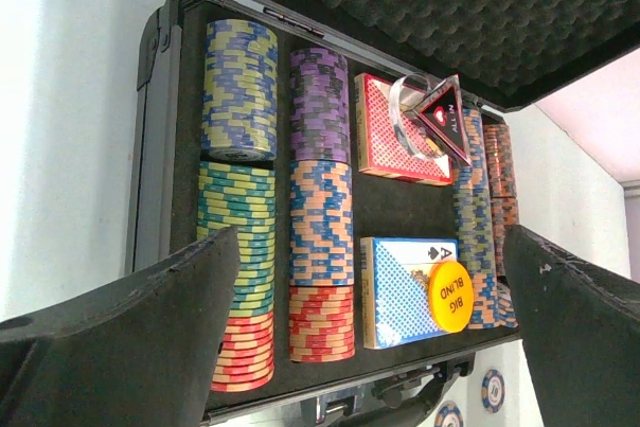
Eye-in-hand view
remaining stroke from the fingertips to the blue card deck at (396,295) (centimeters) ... 4
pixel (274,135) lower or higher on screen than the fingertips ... higher
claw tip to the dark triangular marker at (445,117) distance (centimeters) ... 20
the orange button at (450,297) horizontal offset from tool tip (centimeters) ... right 5
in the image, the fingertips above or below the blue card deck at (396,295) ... above
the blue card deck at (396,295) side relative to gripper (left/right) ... right
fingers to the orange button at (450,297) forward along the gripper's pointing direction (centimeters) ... 6
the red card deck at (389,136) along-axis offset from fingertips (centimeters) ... 14
